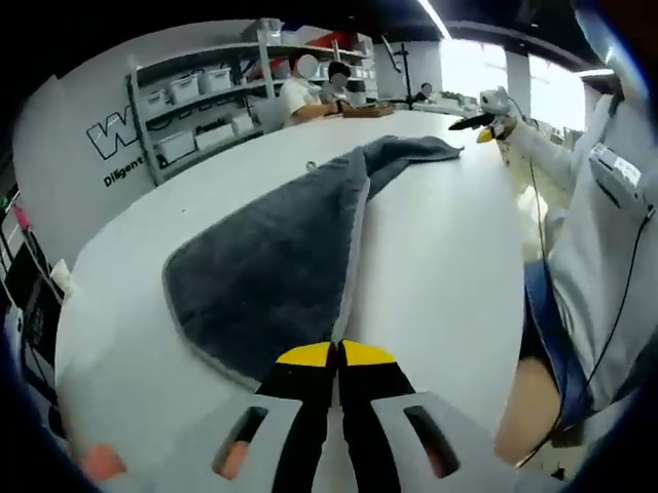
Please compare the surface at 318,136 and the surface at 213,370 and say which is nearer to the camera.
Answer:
surface at 213,370
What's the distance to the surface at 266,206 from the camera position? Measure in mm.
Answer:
325
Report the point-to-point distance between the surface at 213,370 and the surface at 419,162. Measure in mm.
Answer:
508
